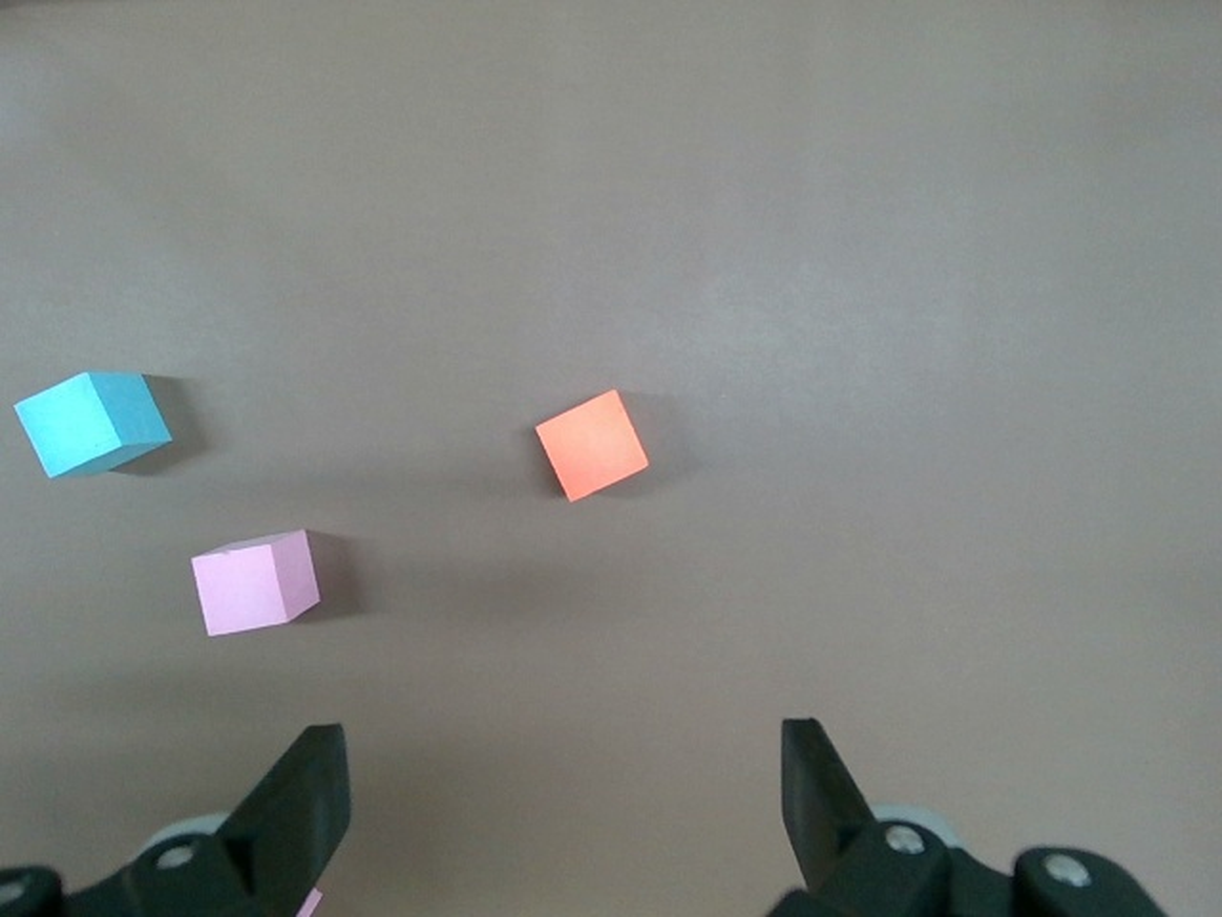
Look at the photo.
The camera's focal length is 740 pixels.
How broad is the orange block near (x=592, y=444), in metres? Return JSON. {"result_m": 0.063}
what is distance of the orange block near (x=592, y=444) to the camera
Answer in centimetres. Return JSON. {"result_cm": 52.0}
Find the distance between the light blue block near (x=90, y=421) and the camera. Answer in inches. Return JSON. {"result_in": 20.5}
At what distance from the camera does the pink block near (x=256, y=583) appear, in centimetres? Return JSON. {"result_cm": 53.1}
